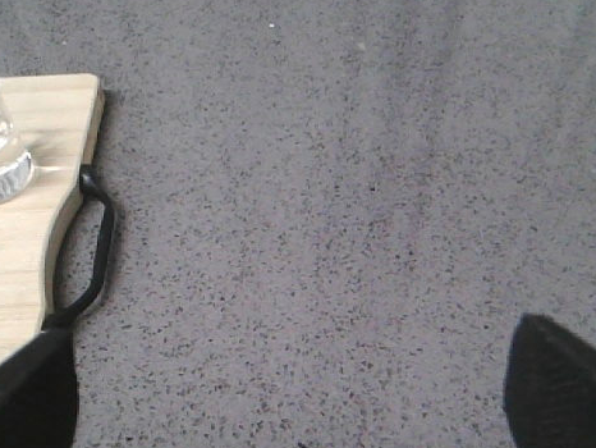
Depth-wise, of point column 458, row 362 and point column 60, row 341, the nearer is point column 60, row 341.
Of the pair point column 297, row 292 and point column 494, row 158, the one farther out is point column 494, row 158.
The depth of point column 45, row 199 is 336 mm.
Measured from the camera, point column 588, row 229 is 340 mm away.
The distance from the camera to point column 476, row 136 comes out to 389 mm.
